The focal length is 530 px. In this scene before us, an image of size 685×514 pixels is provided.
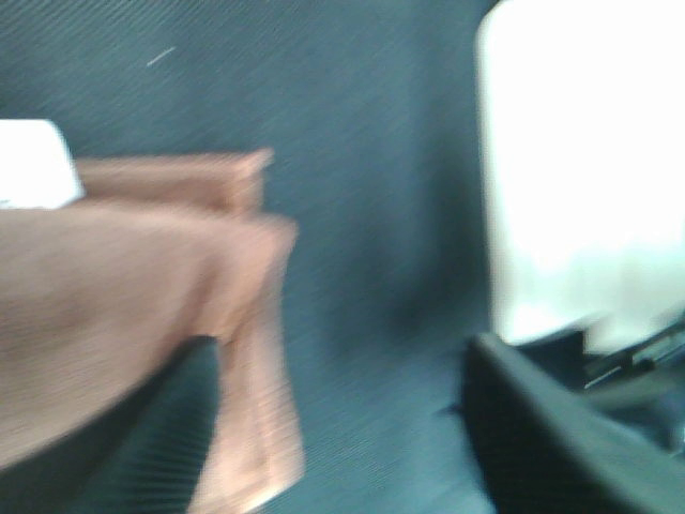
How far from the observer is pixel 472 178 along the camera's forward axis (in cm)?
36.6

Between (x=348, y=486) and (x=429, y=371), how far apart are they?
0.09 metres

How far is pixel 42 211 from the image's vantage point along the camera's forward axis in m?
0.15

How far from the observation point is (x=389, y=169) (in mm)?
292

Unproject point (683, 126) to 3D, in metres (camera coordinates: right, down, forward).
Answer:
(0.239, -0.074, 0.372)

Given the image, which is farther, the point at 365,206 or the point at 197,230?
the point at 365,206

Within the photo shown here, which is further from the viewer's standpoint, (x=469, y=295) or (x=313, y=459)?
(x=469, y=295)

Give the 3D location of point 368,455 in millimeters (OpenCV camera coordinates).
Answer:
(14, 114, 273)

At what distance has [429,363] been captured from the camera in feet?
1.06

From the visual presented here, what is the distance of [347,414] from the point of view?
261mm

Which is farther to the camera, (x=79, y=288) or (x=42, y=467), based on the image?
(x=79, y=288)

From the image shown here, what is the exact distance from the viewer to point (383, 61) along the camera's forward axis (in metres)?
0.29

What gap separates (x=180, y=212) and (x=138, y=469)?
4.89 inches

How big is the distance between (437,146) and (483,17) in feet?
0.37

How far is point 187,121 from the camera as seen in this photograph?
19.5 cm

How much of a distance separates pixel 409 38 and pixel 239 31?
129mm

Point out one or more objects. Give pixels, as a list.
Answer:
- towel [130, 290]

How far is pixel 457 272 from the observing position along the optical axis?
0.35m
